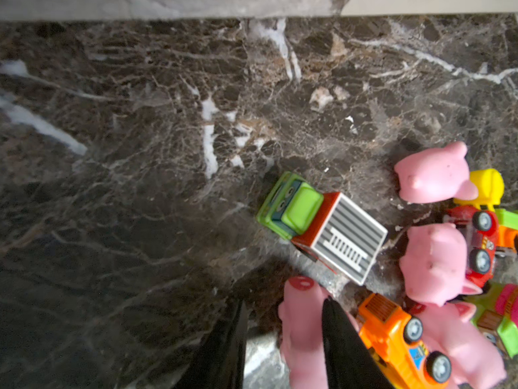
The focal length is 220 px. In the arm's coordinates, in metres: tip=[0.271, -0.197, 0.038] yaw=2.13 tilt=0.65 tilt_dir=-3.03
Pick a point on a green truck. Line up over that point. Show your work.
Green truck: at (323, 228)
Where the gripper would land: (268, 289)
Error right in the image ~ 0.012 m
Error up in the image ~ 0.033 m
Image right, in the arm's axes = (cos(yaw), sin(yaw)) = (cos(2.13), sin(2.13)) = (-0.531, 0.848)
Image up, in the arm's axes = (-sin(yaw), cos(yaw)) = (-0.848, -0.531)
Move = error right * image right + error up * image up = 0.012 * (-0.531, 0.848) + 0.033 * (-0.848, -0.531) = (-0.034, -0.007) m
New position = tip + move = (0.271, -0.197) + (-0.034, -0.007) = (0.237, -0.204) m
Length of the move = sqrt((-0.034)**2 + (-0.007)**2) = 0.035 m
Lined up to begin with (within 0.02 m)? 0.035 >= 0.02, so no
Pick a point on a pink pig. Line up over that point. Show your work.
Pink pig: at (302, 339)
Where the gripper would land: (268, 289)
Error right in the image ~ 0.007 m
Error up in the image ~ -0.011 m
Image right, in the arm's axes = (cos(yaw), sin(yaw)) = (cos(2.13), sin(2.13)) = (-0.531, 0.848)
Image up, in the arm's axes = (-sin(yaw), cos(yaw)) = (-0.848, -0.531)
Move = error right * image right + error up * image up = 0.007 * (-0.531, 0.848) + (-0.011) * (-0.848, -0.531) = (0.006, 0.012) m
New position = tip + move = (0.271, -0.197) + (0.006, 0.012) = (0.277, -0.185) m
Length of the move = sqrt(0.006**2 + 0.012**2) = 0.013 m
Lined up to begin with (within 0.02 m)? 0.013 < 0.02, so yes
